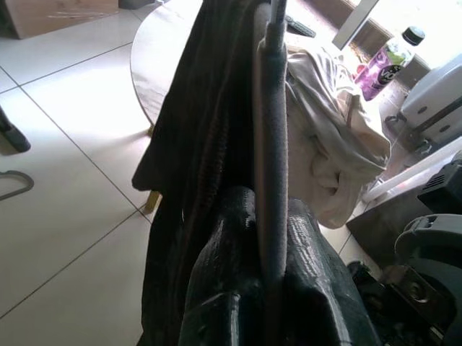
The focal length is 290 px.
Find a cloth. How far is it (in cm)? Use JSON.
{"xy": [339, 147], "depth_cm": 45.3}
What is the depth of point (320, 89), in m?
0.46
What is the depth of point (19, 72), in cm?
90.8
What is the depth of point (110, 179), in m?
0.85
